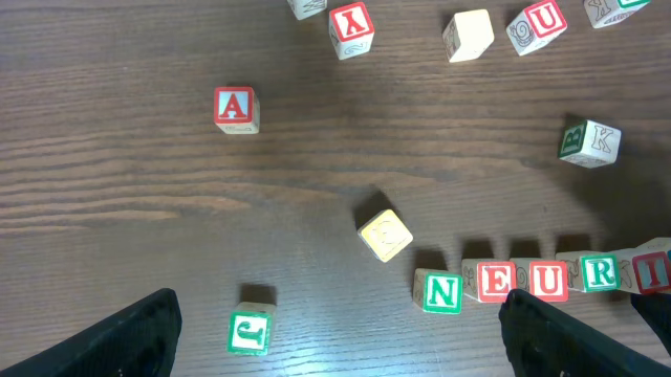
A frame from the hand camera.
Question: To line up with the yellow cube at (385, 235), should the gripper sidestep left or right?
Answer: right

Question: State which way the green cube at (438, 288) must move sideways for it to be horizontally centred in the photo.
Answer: left

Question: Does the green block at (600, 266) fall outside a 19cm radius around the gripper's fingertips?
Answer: yes

